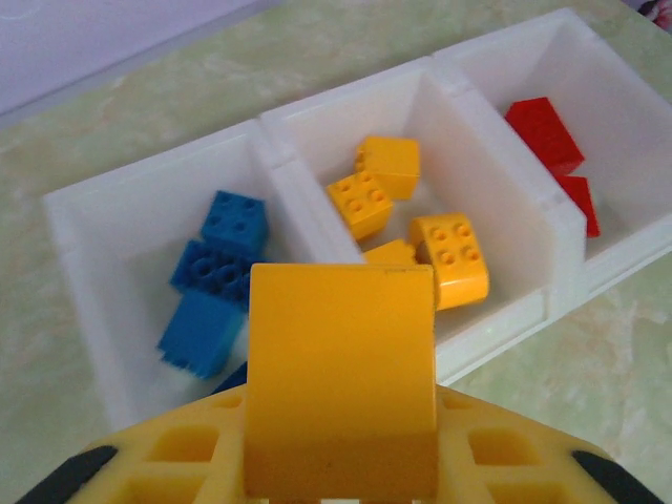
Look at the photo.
[request] Distance of point (189, 335) from camera < 500 mm?
[reply] Yes.
[request] Distance of point (432, 427) from camera < 30 mm?
[reply] No.
[request] Distance of point (61, 306) from camera < 180 mm?
[reply] No.
[request] Distance of the smooth orange-yellow plastic brick seen at (341, 347) from camera < 36 mm?
[reply] No.
